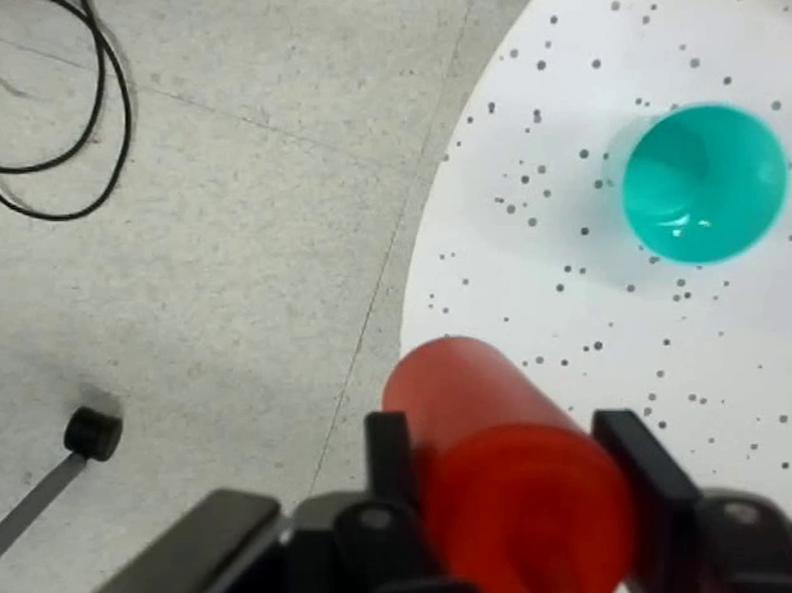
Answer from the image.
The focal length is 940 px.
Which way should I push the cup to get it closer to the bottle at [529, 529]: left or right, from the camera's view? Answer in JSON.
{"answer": "left"}
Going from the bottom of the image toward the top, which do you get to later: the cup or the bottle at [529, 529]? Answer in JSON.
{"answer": "the cup"}
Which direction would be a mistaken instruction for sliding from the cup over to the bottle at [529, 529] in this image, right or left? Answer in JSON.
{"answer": "right"}
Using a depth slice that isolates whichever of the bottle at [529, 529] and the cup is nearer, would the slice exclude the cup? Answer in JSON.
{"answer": "yes"}
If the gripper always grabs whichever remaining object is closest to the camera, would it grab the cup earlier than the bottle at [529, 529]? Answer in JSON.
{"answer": "no"}
